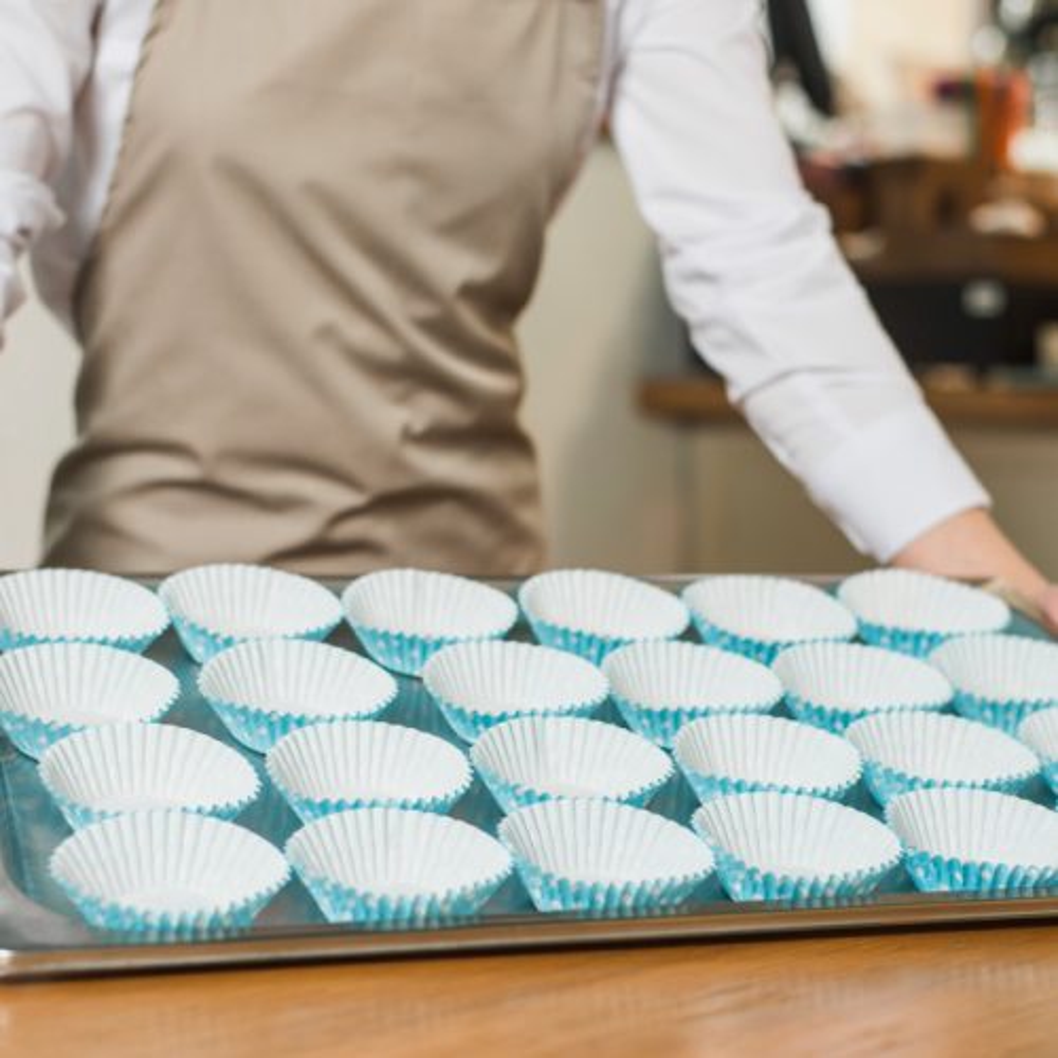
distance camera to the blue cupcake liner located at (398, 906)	37.9 inches
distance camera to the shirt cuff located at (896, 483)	61.1 inches
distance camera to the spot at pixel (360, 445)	61.8 inches
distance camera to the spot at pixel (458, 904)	38.0 inches
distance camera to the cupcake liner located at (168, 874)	38.1 inches
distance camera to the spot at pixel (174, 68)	58.8 inches
